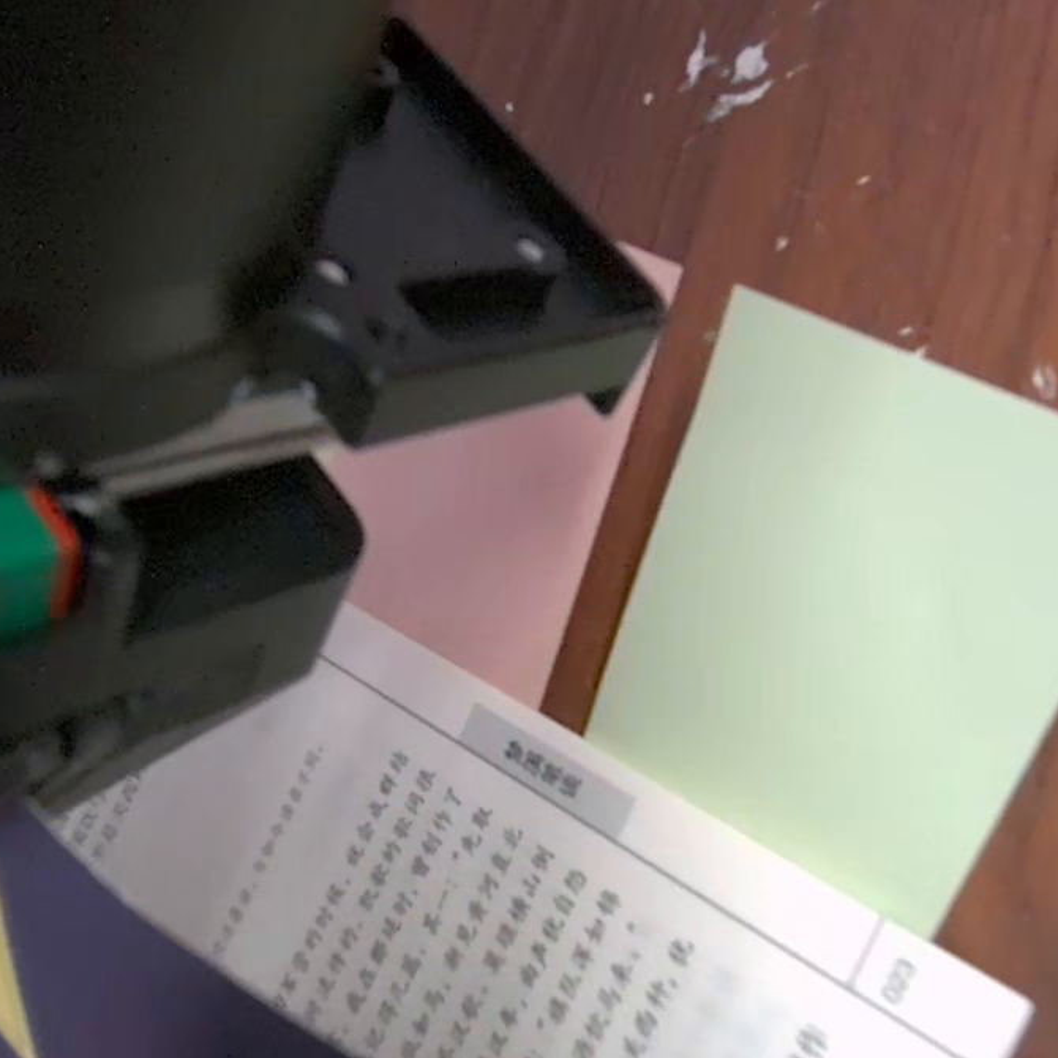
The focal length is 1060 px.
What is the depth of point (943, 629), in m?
0.139
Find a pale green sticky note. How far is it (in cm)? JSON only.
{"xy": [880, 589], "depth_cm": 14.4}
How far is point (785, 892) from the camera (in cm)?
14.0
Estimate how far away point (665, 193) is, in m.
0.174
